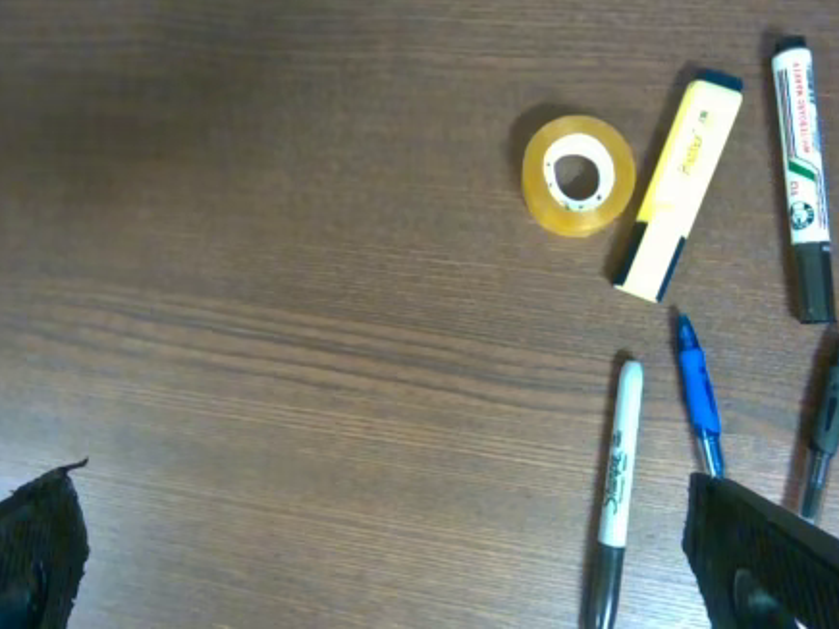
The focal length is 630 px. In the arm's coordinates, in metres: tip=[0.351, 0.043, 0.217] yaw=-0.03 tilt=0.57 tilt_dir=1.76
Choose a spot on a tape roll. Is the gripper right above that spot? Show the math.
Tape roll: pixel (579, 176)
Where the gripper would land: (456, 406)
Error right in the picture ≈ 0.064 m
Error up in the picture ≈ 0.117 m
Picture right, in the arm's axes = (cos(yaw), sin(yaw)) = (cos(-0.03), sin(-0.03)) = (1.000, -0.030)
Picture up, in the arm's axes = (-sin(yaw), cos(yaw)) = (0.030, 1.000)
Move = error right * picture right + error up * picture up = 0.064 * (1.000, -0.030) + 0.117 * (0.030, 1.000) = (0.068, 0.115) m
Goal = tip + move = (0.351, 0.043) + (0.068, 0.115) = (0.419, 0.158) m
Distance to move = sqrt(0.068^2 + 0.115^2) = 0.134 m
Lined up (within 0.02 m)? 0.134 >= 0.02, so no
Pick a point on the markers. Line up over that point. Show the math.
Markers: pixel (799, 166)
Where the gripper would land: (456, 406)
Error right in the picture ≈ 0.163 m
Error up in the picture ≈ 0.114 m
Picture right, in the arm's axes = (cos(yaw), sin(yaw)) = (cos(-0.03), sin(-0.03)) = (1.000, -0.030)
Picture up, in the arm's axes = (-sin(yaw), cos(yaw)) = (0.030, 1.000)
Move = error right * picture right + error up * picture up = 0.163 * (1.000, -0.030) + 0.114 * (0.030, 1.000) = (0.166, 0.109) m
Goal = tip + move = (0.351, 0.043) + (0.166, 0.109) = (0.517, 0.152) m
Distance to move = sqrt(0.166^2 + 0.109^2) = 0.199 m
Already lined up (within 0.02 m)? 0.199 >= 0.02, so no
